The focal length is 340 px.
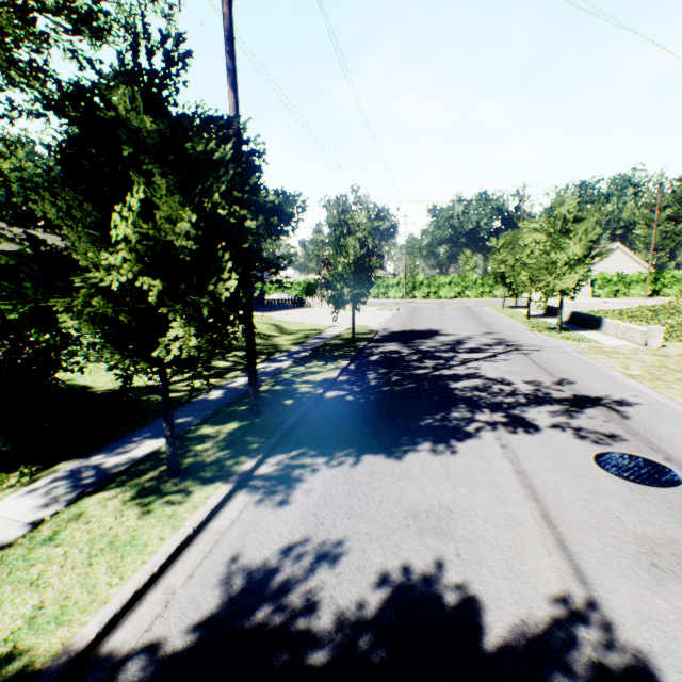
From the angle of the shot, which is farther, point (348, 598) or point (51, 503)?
point (51, 503)

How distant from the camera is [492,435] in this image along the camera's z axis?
709 cm

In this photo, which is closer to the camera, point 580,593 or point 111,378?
point 580,593

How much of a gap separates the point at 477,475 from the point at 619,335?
16.5 m

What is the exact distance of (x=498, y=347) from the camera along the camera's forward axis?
51.2 feet

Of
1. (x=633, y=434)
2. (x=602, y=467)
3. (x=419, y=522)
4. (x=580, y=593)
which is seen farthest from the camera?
(x=633, y=434)

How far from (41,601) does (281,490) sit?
2887 mm

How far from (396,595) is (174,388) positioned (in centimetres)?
925

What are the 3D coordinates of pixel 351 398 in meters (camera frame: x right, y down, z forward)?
(0.28, 1.60, 9.55)

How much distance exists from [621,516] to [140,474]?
24.0 ft

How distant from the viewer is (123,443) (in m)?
6.88

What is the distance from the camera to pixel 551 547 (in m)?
4.16

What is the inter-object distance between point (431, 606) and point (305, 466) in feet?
10.2

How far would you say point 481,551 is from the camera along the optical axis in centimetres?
412

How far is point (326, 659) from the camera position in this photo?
2990 millimetres

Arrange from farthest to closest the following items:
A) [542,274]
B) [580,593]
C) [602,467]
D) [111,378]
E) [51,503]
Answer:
[542,274] → [111,378] → [602,467] → [51,503] → [580,593]

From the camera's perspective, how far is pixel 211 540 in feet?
14.4

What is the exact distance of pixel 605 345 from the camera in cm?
1530

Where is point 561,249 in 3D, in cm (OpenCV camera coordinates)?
(1170, -484, 1812)

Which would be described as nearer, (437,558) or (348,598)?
(348,598)

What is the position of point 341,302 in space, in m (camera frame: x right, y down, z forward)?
(0.03, -1.84, 16.09)

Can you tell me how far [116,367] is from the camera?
517 centimetres

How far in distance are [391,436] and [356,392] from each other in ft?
9.60
